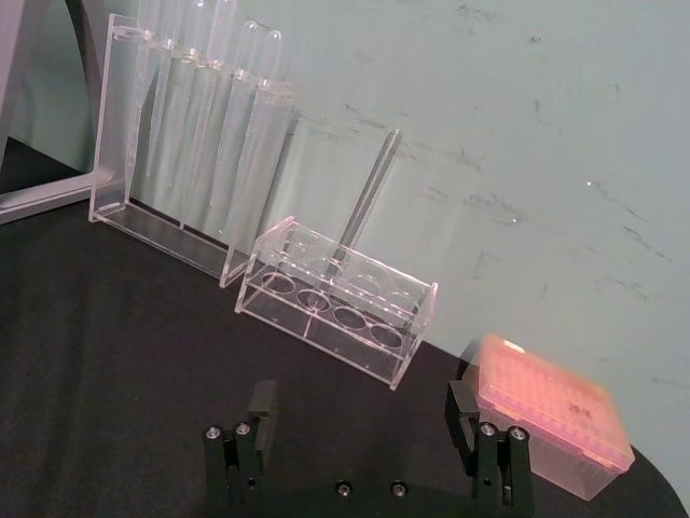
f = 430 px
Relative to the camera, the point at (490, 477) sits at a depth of 0.122 m.
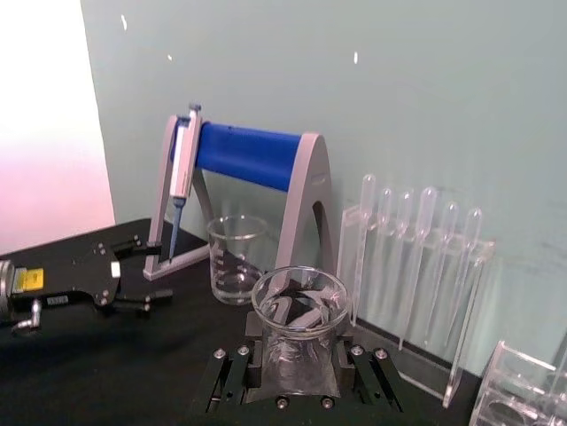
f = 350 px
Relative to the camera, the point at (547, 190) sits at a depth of 0.328 m.
